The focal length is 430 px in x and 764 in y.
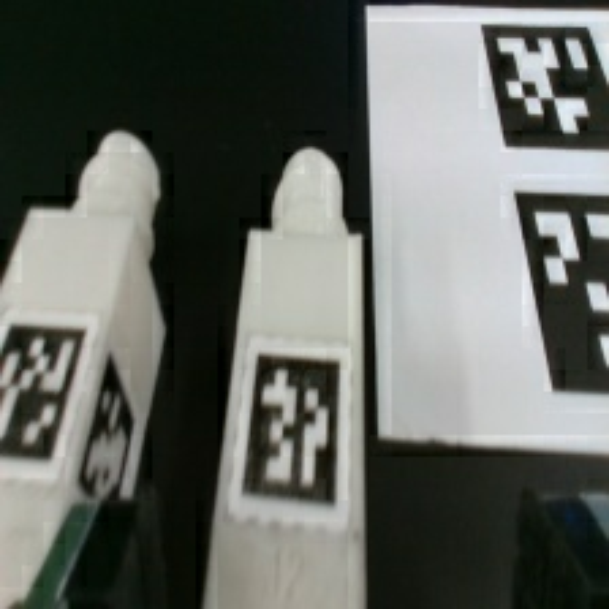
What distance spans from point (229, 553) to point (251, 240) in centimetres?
4.7

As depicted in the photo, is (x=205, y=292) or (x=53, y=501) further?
(x=205, y=292)

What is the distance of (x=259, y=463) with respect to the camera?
0.09 metres

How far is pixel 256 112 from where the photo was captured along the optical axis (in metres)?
0.18

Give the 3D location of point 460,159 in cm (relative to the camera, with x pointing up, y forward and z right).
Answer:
(3.1, 16.8, 5.9)

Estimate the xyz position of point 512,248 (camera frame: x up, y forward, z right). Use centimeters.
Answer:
(1.0, 15.1, 7.1)

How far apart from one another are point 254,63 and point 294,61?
0.02 metres

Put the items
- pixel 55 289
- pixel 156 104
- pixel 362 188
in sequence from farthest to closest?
pixel 156 104, pixel 362 188, pixel 55 289

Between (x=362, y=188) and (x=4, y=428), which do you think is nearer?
(x=4, y=428)

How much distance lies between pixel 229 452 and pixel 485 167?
12.2cm

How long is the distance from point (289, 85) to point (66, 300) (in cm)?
10.8

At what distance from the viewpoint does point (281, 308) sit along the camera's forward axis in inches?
4.18

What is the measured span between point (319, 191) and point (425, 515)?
0.06 meters

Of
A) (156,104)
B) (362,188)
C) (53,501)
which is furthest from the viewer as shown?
(156,104)

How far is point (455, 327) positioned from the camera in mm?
139

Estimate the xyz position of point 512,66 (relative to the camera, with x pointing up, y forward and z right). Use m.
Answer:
(0.057, 0.189, 0.089)

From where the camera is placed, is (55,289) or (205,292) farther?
(205,292)

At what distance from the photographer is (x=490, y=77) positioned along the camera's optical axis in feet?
0.61

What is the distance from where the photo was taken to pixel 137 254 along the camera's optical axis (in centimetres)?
12.0

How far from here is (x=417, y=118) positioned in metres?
0.18

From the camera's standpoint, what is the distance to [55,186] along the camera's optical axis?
0.552 ft

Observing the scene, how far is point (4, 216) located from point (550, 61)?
0.744 ft

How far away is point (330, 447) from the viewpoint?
3.64 inches
